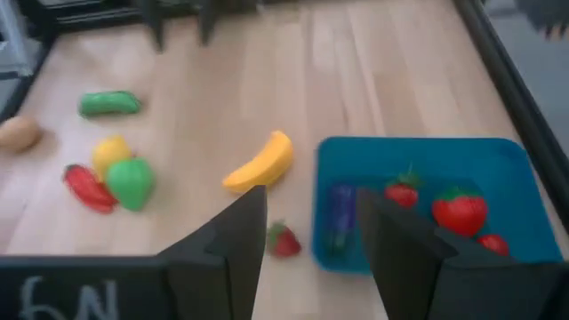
[request] Going sideways from the right border of the picture to the banana, would the path cross the red pepper at <90, 190>'s horizontal position?
[reply] no
[request] If the photo is rotated 180 degrees, on which side of the banana does the red pepper at <90, 190> appear, left or right?
[reply] right
